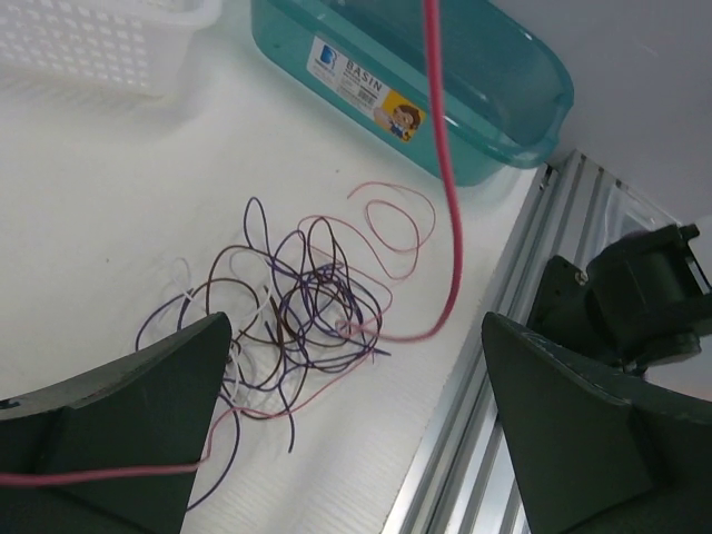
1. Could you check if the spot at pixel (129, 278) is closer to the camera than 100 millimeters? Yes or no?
no
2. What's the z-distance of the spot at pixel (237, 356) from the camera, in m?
0.303
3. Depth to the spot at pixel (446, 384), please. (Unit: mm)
354
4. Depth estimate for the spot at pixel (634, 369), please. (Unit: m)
0.334
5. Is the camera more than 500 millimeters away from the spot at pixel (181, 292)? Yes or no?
no
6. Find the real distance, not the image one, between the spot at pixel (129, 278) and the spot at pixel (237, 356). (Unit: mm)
93
